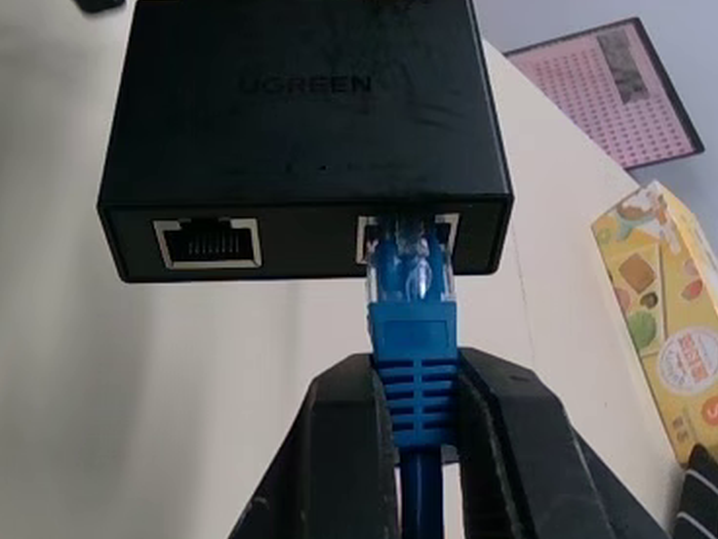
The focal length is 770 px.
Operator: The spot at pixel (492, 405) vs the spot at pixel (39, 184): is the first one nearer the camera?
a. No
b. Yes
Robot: b. Yes
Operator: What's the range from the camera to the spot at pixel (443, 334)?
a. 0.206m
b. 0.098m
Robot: b. 0.098m
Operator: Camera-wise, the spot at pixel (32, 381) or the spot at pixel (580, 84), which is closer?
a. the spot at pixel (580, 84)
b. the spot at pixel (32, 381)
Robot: b. the spot at pixel (32, 381)
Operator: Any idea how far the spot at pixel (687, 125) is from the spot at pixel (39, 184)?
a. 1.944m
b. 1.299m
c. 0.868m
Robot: c. 0.868m
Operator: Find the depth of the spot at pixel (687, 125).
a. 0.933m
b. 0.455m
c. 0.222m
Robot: a. 0.933m
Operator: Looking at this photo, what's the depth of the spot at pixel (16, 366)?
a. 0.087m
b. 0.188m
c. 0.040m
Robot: b. 0.188m
